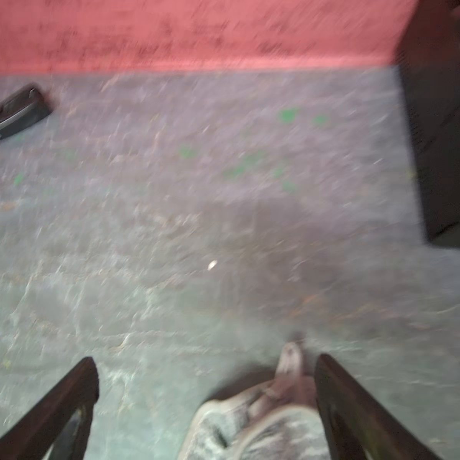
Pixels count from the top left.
Operator: how far sideways is the grey cloth at column 259, row 418 from the tool tip
Robot: About 0.037 m to the right.
Operator: Tell me the along-axis distance from the gripper's tips to the grey cloth at column 259, row 418.
Robot: Estimated 0.042 m.
Operator: Find how much the grey cloth at column 259, row 418 is above or below the end effector axis, per the wrist camera.
Robot: Go 0.101 m down.
